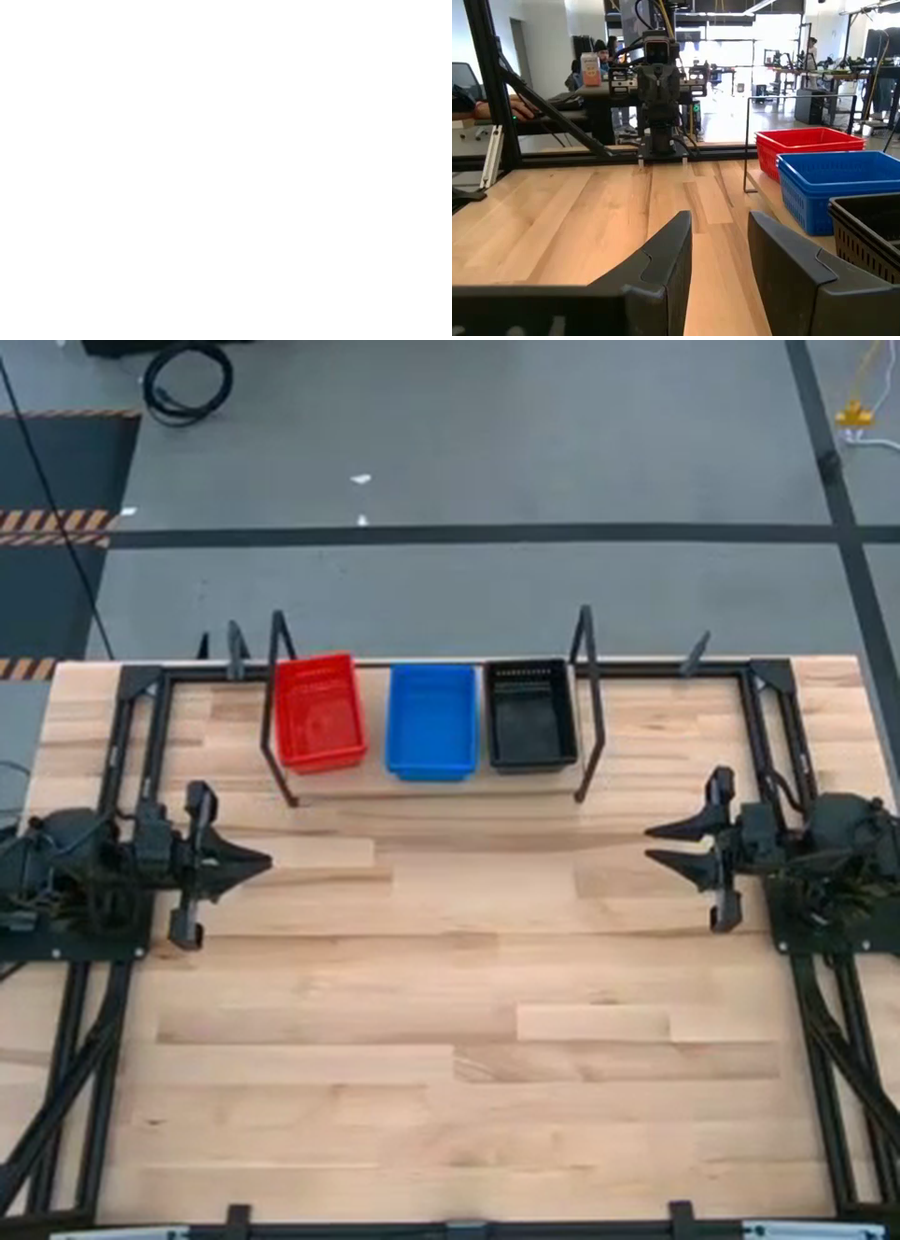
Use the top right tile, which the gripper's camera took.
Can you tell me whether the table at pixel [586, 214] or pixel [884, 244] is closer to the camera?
pixel [884, 244]
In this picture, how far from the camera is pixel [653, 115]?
about 71.3 centimeters
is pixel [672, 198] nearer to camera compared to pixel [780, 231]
no
